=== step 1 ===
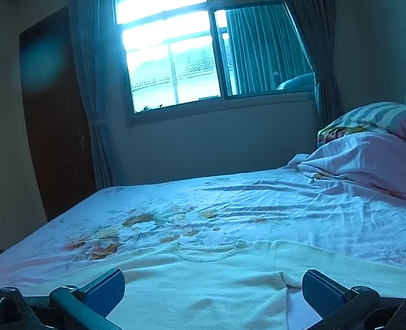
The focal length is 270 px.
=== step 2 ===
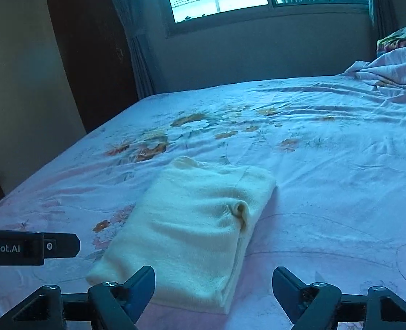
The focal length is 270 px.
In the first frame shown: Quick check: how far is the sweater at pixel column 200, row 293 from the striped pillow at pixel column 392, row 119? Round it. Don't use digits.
ninety-five centimetres

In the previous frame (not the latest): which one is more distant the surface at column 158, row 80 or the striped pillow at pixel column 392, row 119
the surface at column 158, row 80

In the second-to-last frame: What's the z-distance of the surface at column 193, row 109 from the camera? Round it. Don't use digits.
two hundred twenty-two centimetres

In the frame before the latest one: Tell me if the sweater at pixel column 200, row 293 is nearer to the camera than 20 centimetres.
no

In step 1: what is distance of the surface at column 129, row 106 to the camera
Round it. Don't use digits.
two hundred thirty-three centimetres

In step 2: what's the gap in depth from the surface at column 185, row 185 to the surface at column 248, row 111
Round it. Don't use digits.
forty centimetres

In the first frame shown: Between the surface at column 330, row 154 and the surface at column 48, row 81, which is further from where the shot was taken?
the surface at column 48, row 81

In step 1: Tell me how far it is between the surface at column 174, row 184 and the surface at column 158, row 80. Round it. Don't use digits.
one hundred thirty centimetres

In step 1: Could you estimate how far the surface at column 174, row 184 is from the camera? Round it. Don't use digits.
one hundred forty-five centimetres

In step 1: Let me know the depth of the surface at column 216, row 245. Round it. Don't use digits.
sixty-six centimetres

